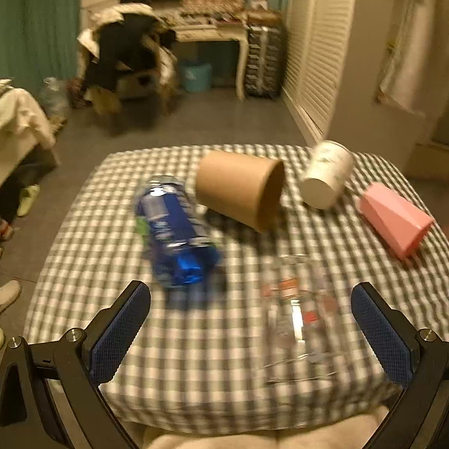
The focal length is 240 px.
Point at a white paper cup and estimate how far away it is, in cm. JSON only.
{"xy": [327, 177], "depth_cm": 29.2}
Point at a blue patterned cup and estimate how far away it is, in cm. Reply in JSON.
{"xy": [174, 232], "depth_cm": 19.9}
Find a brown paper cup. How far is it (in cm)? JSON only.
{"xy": [240, 191], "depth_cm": 24.3}
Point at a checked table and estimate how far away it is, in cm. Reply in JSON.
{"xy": [196, 339], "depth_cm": 19.4}
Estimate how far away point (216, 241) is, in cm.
27.6
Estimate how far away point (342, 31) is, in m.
0.90
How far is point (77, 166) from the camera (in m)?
1.21
